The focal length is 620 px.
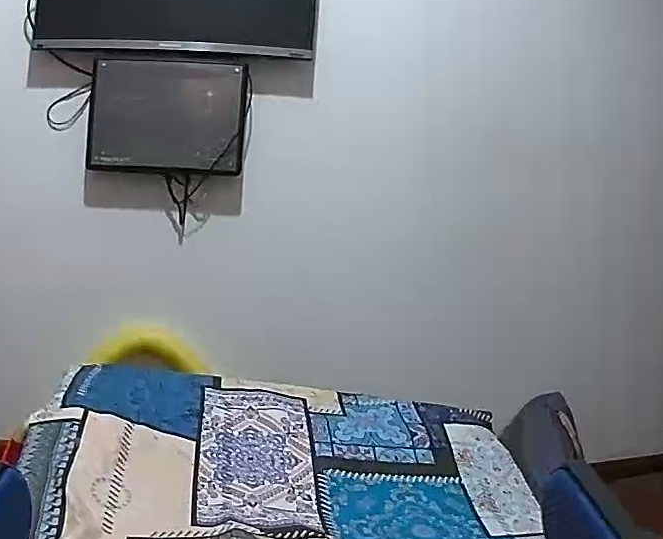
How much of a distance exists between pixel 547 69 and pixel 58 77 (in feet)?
4.619

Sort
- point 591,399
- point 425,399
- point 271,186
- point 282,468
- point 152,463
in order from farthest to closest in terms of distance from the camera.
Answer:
point 591,399 > point 425,399 > point 271,186 > point 282,468 > point 152,463

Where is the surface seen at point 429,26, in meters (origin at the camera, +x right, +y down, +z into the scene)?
(0.285, -0.690, 1.640)

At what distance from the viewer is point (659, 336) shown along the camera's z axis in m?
1.963

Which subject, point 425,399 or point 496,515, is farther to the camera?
point 425,399

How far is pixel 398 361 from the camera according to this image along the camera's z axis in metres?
1.761

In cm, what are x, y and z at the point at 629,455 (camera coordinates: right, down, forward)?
(112.1, 67.6, 202.3)

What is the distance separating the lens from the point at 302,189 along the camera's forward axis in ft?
5.352

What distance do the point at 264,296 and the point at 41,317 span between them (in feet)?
2.028

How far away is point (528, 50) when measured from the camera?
67.33 inches

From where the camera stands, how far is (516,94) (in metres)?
1.720

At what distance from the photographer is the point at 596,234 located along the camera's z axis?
184.1cm

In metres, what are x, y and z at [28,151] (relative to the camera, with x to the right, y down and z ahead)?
(-0.795, -0.320, 1.465)

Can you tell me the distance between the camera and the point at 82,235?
5.015 ft

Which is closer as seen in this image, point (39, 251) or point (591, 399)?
point (39, 251)

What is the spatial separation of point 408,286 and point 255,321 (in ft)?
1.446

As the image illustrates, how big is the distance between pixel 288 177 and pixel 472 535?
1.090m

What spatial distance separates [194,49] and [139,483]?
3.620 feet

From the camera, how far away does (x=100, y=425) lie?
0.792 meters

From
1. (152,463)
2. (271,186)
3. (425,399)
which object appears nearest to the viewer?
(152,463)

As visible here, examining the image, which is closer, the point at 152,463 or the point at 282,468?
the point at 152,463

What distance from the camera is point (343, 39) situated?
1.596m

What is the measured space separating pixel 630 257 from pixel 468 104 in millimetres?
765
